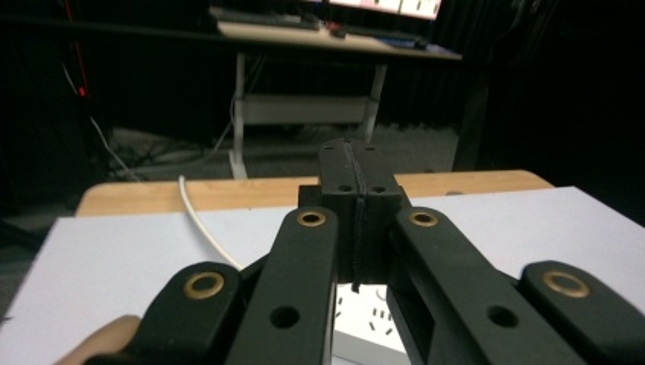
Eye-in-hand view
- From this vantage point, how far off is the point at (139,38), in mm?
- 844 millimeters
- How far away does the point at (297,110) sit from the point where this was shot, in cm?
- 180.7 centimeters
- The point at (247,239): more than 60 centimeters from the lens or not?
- no
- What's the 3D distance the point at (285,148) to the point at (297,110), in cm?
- 36.2 centimeters
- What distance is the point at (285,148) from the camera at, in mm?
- 2106 millimeters
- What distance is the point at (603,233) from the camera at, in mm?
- 490 millimeters
